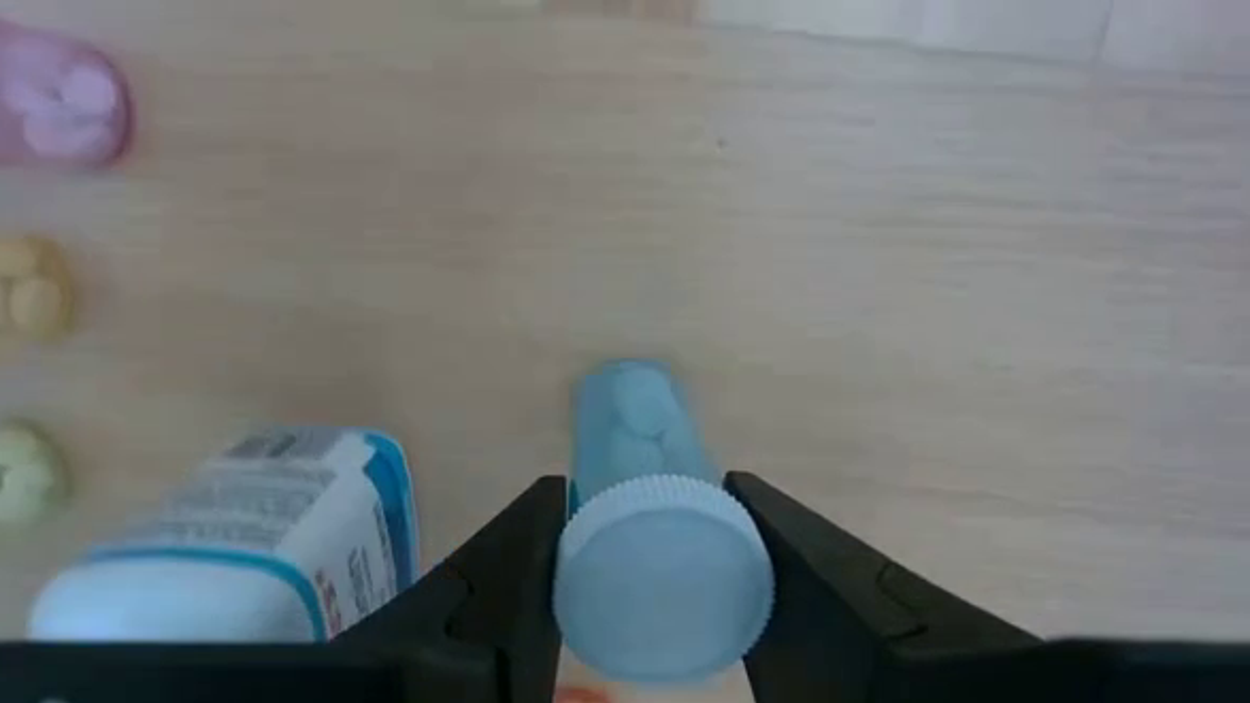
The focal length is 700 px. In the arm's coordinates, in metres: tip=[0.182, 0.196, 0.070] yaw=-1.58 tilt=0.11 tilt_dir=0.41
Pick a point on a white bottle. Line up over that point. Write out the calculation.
White bottle: pixel (273, 554)
Spot straight below the gripper: (644, 508)
Offset right in the image ≈ -0.052 m
Offset up in the image ≈ 0.000 m
Image right, in the arm's axes = (cos(yaw), sin(yaw)) = (cos(-1.58), sin(-1.58)) = (-0.009, -1.000)
Image up, in the arm's axes = (-sin(yaw), cos(yaw)) = (1.000, -0.009)
Move = offset right · image right + offset up · image up = -0.052 · (-0.009, -1.000) + 0.000 · (1.000, -0.009) = (0.000, 0.052) m
Goal = tip + move = (0.182, 0.196) + (0.000, 0.052) = (0.182, 0.248) m
Length of the move = √(0.000² + 0.052²) = 0.052 m
Lined up before the move (within 0.02 m)? 0.052 ≥ 0.02, so no
